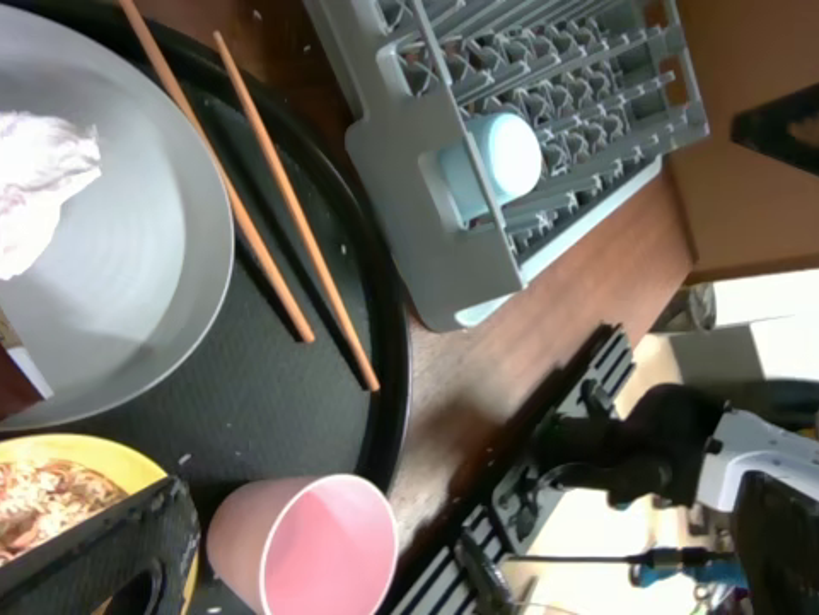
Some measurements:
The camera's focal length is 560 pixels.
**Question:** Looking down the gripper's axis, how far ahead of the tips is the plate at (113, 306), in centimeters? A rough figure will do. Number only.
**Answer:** 18

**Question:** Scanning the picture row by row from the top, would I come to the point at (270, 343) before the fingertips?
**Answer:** yes

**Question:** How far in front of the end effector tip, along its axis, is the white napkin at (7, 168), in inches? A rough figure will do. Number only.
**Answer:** 6

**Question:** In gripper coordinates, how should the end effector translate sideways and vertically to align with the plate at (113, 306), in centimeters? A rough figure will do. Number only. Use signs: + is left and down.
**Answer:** (18, 5)

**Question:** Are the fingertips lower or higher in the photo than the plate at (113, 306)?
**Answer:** lower

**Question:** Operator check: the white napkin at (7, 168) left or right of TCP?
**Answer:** left

